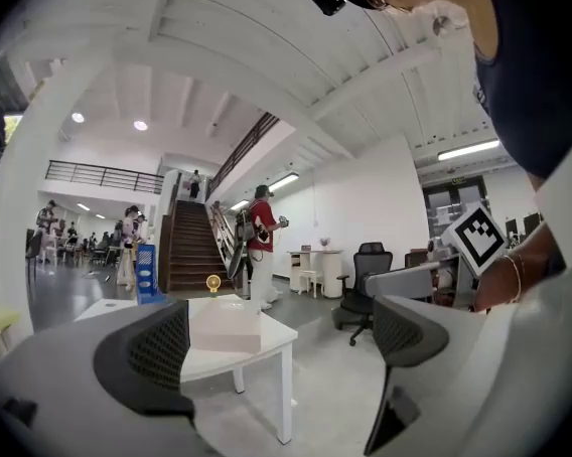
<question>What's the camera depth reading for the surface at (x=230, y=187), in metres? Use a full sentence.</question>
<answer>The camera is separated from the surface at (x=230, y=187) by 3.87 m.</answer>
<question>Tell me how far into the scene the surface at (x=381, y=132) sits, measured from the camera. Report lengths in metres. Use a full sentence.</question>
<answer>Relative to the camera, the surface at (x=381, y=132) sits at a depth of 2.04 m.</answer>
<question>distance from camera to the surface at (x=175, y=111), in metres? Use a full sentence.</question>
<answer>In this image, the depth of the surface at (x=175, y=111) is roughly 4.69 m.</answer>
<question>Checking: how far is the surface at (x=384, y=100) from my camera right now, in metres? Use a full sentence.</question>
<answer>The distance between the camera and the surface at (x=384, y=100) comes out to 1.42 m.</answer>
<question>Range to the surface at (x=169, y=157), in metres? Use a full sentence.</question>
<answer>The distance from the camera to the surface at (x=169, y=157) is 5.77 m.</answer>
